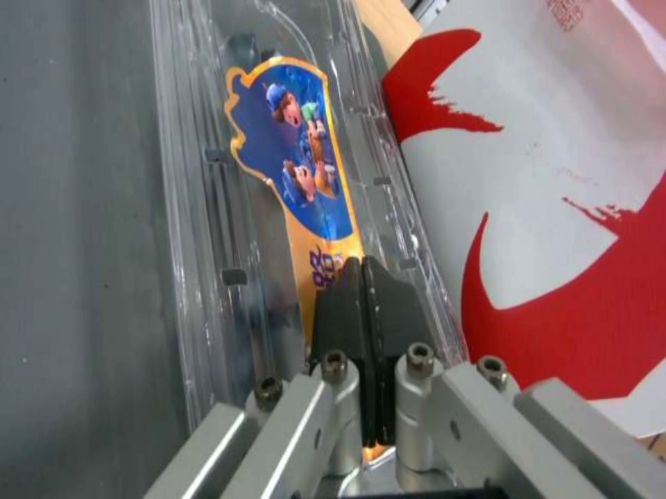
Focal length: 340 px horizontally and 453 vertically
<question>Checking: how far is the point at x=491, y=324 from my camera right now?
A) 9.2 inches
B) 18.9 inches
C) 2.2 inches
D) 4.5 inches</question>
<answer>A) 9.2 inches</answer>
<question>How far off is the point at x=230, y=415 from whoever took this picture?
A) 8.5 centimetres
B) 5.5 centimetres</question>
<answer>A) 8.5 centimetres</answer>
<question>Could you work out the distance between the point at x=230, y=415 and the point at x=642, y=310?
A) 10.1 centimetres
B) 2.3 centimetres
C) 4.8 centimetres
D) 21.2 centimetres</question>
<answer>D) 21.2 centimetres</answer>
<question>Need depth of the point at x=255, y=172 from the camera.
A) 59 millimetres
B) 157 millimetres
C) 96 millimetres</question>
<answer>B) 157 millimetres</answer>
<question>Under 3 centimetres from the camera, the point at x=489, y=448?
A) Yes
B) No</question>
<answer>B) No</answer>
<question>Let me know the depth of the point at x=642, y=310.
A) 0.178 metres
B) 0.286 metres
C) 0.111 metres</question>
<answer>A) 0.178 metres</answer>
